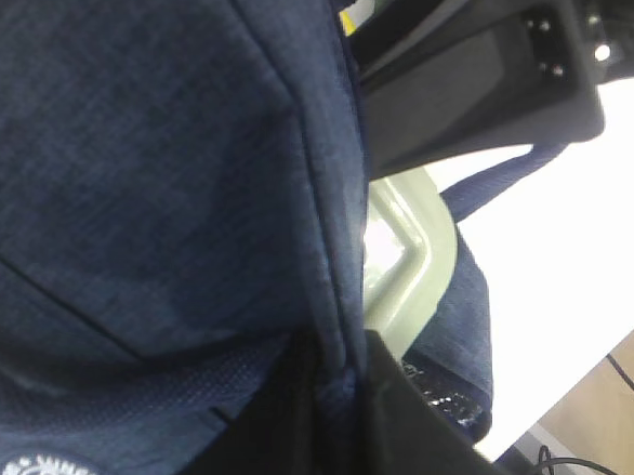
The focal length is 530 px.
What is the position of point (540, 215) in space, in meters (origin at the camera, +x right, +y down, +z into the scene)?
(0.151, -0.015, 0.360)

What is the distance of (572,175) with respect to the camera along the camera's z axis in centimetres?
36.7

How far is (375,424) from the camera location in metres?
0.083

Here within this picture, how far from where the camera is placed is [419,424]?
0.265 feet

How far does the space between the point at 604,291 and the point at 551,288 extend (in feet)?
0.143

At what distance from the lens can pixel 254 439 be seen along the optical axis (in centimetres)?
7.6

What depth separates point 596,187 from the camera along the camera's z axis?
37.3 cm

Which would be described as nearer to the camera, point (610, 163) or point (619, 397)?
point (610, 163)

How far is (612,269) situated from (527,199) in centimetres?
8.4

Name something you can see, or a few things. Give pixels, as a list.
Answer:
- lunch bag (143, 202)

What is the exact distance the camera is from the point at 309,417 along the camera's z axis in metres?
0.087

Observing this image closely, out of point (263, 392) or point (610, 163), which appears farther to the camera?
point (610, 163)

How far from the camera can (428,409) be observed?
86mm

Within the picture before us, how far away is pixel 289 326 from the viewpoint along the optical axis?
117 millimetres

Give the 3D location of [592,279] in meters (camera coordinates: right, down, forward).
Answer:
(0.191, 0.029, 0.370)

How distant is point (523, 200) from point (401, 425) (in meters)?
0.308

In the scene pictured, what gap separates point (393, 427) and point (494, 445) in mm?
304

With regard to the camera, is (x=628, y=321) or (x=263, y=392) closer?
(x=263, y=392)
